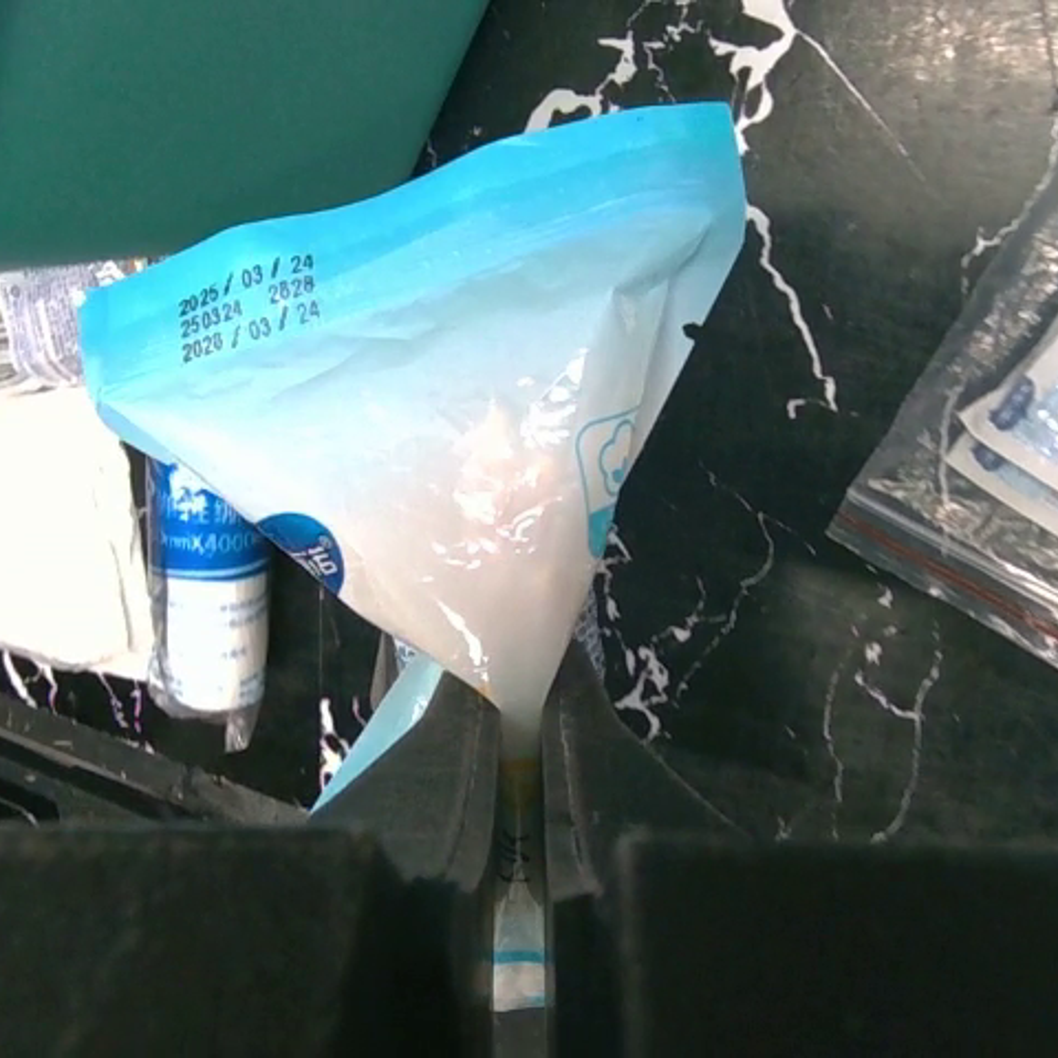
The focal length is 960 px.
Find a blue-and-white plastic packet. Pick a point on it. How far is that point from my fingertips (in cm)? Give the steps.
Where the fingertips would meet: at (525, 661), depth: about 14.9 cm
Blue-and-white plastic packet: at (417, 441), depth: about 11.4 cm
Ahead = object depth - fingertip depth = 11.4 - 14.9 = -3.5 cm
Right of the fingertips: about -1.2 cm
Down from the fingertips: about -3.1 cm
Distance = sqrt(ahead^2 + right^2 + down^2) = sqrt((-3.5)^2 + (-1.2)^2 + (-3.1)^2) = 4.8 cm
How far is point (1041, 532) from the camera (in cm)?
18.9
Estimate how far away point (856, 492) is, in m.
0.204
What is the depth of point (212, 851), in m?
0.033
